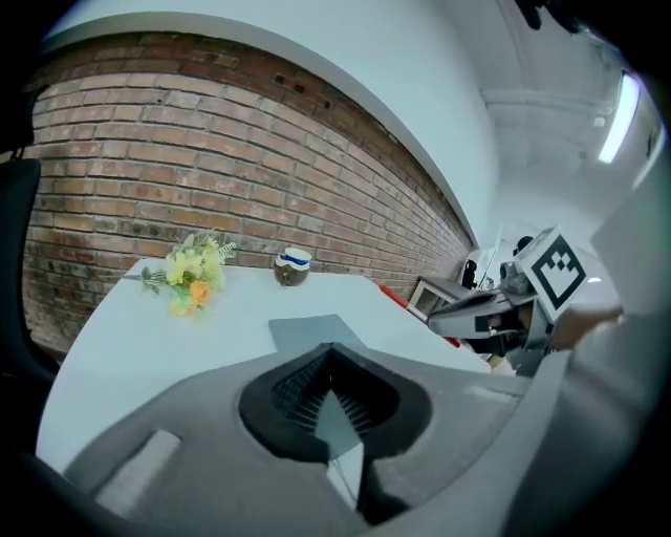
Of the spot at (199, 217) and the spot at (468, 257), which is a longer way from the camera?
the spot at (468, 257)

Is it more than 80 centimeters from the camera to the cup at (291, 267)? Write 1 for yes and 0 for no.
0

Checking: how far is the cup at (291, 267) from the spot at (251, 298)? Give it in cm.
12.4 centimeters

With the spot at (193, 201) as zero, what's the depth of the spot at (330, 181)? Give it in cm.
21.4 centimeters

The spot at (468, 257) is how far from the spot at (423, 290)? Give it in cm.
188.8 centimeters

